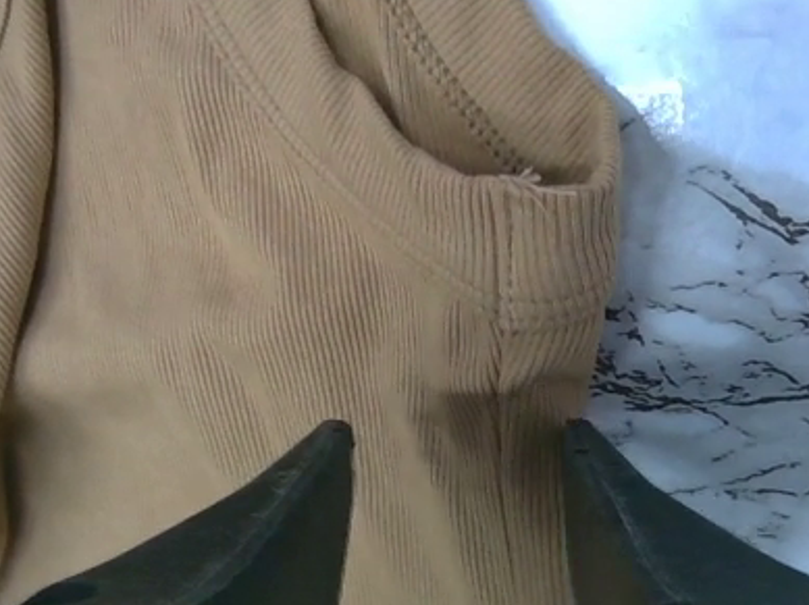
Where does the clothing sit, left or right, with respect to the gripper? Answer: left
How much farther forward along the gripper's pointing direction is the clothing than the fingertips? In millimetres, please. Answer: 68 mm
